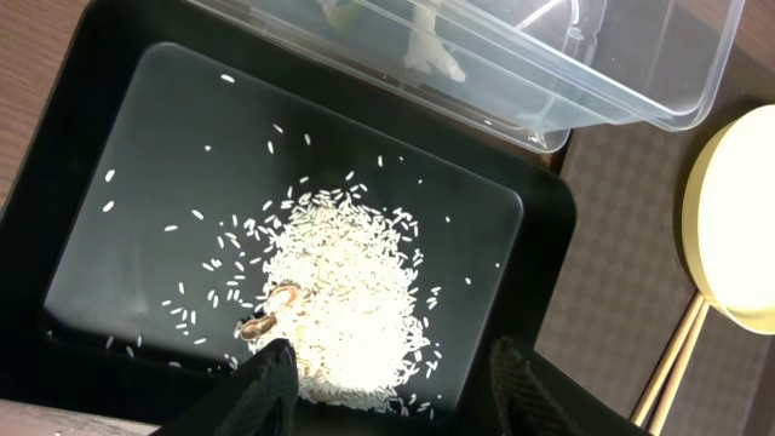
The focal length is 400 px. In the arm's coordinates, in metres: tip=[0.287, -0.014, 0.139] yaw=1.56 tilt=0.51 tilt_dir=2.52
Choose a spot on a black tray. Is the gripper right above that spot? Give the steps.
Black tray: pixel (57, 374)
Going straight down, the gripper lands at: (314, 266)
Offset right in the picture: about -0.122 m
Offset up in the picture: about -0.045 m
Picture right, in the arm's axes = (cos(yaw), sin(yaw)) = (cos(1.56), sin(1.56)) = (0.011, 1.000)
Picture up, in the arm's axes = (-sin(yaw), cos(yaw)) = (-1.000, 0.011)
Move = offset right * picture right + offset up * picture up = -0.122 * (0.011, 1.000) + (-0.045) * (-1.000, 0.011) = (0.044, -0.122) m
Goal = tip + move = (0.287, -0.014) + (0.044, -0.122) = (0.331, -0.136) m
Length of the move = sqrt(0.044^2 + (-0.122)^2) = 0.130 m
Lined up (within 0.02 m)? 0.130 >= 0.02, so no
